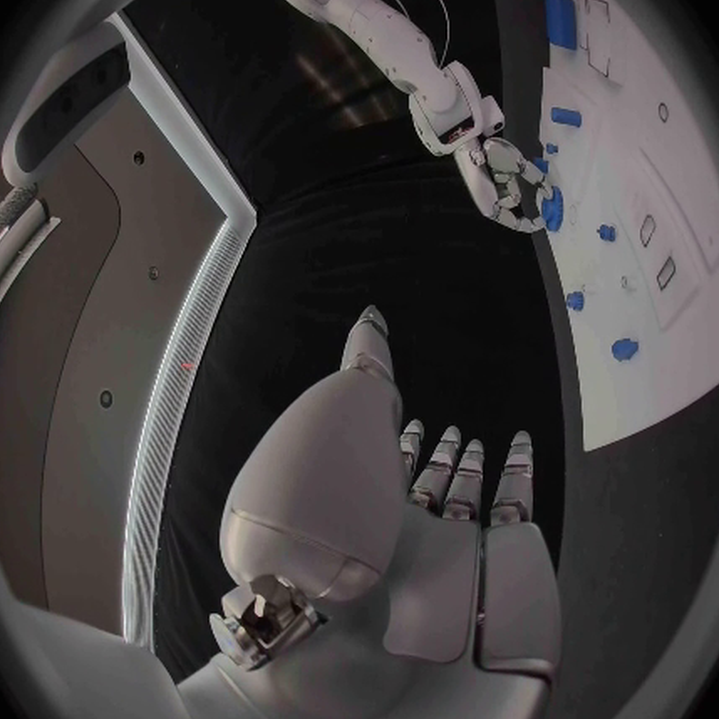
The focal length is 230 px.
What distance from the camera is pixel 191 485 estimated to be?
0.906 metres

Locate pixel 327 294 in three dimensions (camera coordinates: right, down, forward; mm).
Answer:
(-135, -222, 956)

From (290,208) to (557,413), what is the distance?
166.2 centimetres

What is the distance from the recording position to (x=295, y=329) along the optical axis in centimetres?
96.2

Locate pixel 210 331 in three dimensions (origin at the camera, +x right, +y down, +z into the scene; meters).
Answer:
(-0.950, -0.150, 1.282)

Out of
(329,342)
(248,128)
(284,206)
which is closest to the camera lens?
(329,342)

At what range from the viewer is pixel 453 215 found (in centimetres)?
84.4

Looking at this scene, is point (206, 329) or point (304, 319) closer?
point (304, 319)

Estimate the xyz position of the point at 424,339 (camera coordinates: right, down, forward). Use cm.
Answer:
(20.4, -5.1, 70.0)

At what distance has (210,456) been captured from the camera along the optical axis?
92.2cm

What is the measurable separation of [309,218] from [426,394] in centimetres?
108.7

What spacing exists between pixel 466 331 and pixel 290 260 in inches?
36.87

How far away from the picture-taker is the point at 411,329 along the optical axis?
2.405ft

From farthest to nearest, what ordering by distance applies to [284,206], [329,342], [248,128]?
[284,206] → [248,128] → [329,342]

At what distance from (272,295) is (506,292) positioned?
3.432ft

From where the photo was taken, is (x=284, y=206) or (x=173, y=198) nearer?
(x=173, y=198)

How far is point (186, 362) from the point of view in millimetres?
1165

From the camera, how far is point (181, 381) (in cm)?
113.3

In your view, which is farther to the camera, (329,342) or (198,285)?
(198,285)

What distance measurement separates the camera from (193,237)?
3.924 ft

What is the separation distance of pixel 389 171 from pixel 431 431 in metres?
1.135

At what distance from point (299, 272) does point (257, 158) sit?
0.879 meters

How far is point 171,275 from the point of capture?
1.101 meters
